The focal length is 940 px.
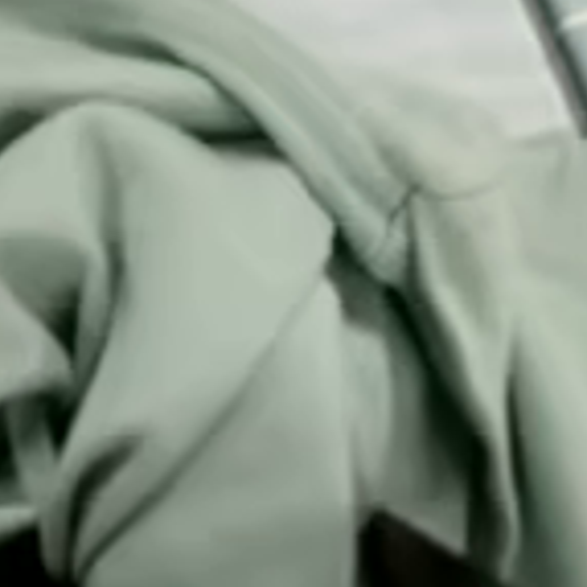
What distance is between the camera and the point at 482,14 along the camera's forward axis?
0.26 meters

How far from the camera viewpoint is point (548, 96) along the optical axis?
251 mm

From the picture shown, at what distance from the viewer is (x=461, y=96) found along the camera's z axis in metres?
0.25

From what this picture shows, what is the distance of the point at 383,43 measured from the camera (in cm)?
24.9

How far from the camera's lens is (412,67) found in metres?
0.25

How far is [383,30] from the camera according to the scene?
0.820ft

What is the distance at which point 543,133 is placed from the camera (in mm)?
248
